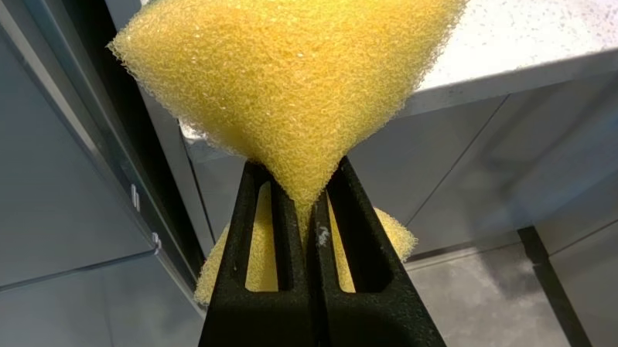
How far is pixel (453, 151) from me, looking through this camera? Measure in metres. 0.582 m
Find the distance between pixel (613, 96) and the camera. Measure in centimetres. 54.6 cm
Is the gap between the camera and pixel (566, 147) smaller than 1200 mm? yes
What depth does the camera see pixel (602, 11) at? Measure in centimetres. 44.6 cm
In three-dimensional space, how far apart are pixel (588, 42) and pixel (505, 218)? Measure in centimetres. 55.1 cm
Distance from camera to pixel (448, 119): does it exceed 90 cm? no
